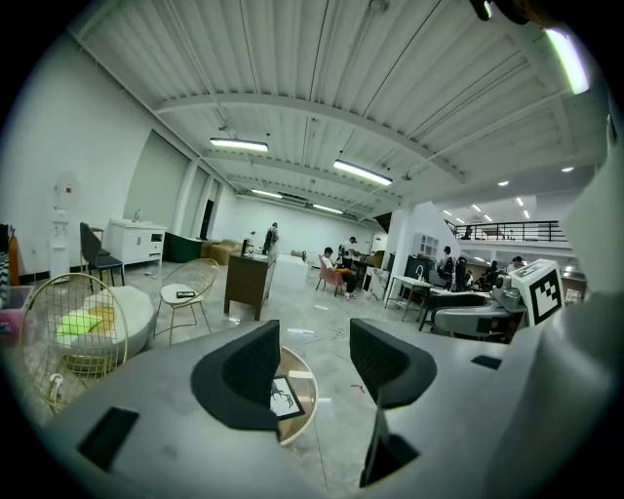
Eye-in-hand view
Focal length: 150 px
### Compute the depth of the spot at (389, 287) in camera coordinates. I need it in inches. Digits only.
129.7

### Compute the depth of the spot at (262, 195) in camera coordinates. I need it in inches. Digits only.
180.5

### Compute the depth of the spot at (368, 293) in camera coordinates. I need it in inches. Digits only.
137.5

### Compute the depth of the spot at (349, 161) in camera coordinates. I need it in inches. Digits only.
102.7

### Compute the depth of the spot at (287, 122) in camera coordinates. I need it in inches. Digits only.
72.0

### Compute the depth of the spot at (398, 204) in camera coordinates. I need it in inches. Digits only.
139.5

